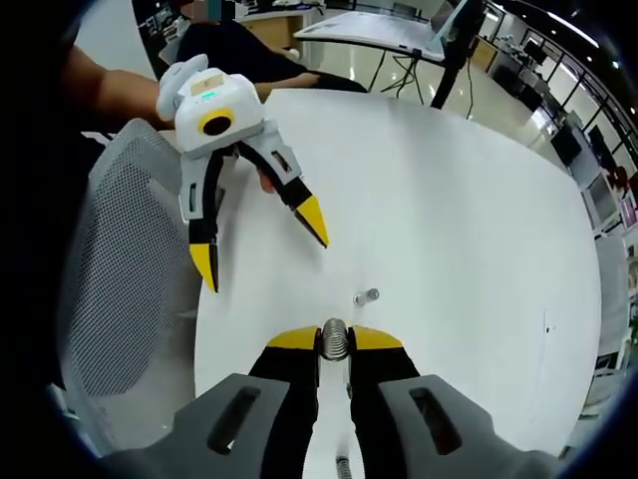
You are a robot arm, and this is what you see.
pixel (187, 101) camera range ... 10.0 cm
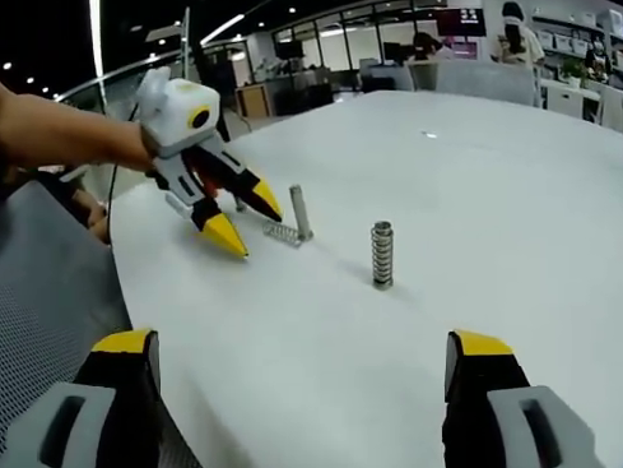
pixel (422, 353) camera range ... 15.6 cm
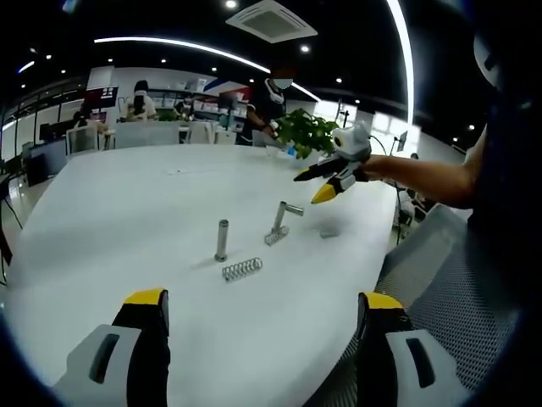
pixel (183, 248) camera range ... 23.1 cm
